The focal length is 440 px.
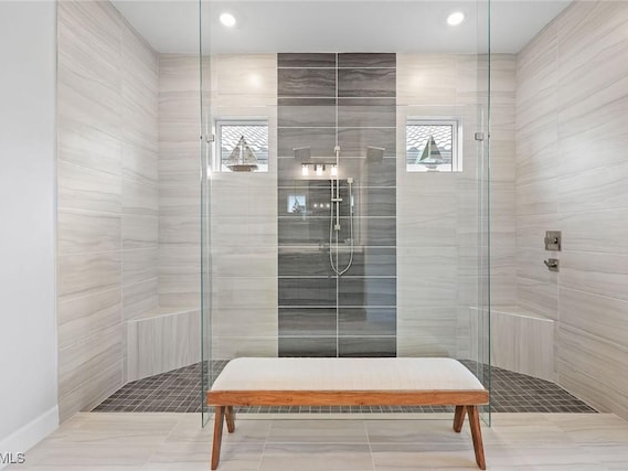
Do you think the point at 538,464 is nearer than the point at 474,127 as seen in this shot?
Yes

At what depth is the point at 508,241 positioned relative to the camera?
3.44 m

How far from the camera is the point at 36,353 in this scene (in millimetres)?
2151

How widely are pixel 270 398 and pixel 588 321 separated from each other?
79.9 inches

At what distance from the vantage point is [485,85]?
2.36 metres

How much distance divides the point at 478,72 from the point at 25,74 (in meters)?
2.31

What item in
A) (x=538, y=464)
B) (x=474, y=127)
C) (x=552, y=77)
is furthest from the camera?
(x=552, y=77)

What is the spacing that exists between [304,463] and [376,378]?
50 cm

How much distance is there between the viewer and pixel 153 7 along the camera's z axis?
2.90 metres

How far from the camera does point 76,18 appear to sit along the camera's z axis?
2509mm

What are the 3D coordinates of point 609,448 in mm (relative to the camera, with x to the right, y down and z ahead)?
(1420, 1023, 2140)

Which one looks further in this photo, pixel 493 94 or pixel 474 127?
pixel 493 94

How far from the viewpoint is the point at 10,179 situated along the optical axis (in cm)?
198

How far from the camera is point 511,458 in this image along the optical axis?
6.68ft

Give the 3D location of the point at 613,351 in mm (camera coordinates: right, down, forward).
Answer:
(1686, 654, 2514)

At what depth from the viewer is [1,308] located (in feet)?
6.29

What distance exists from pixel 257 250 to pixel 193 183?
1354mm

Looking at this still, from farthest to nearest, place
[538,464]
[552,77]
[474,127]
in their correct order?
[552,77]
[474,127]
[538,464]

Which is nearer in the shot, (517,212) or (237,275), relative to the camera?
(237,275)

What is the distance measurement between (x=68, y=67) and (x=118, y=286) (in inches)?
54.7

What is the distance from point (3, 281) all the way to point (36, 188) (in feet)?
1.65

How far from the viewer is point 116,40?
9.72 feet

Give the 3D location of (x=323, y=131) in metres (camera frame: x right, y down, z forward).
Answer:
(0.06, -0.60, 2.53)
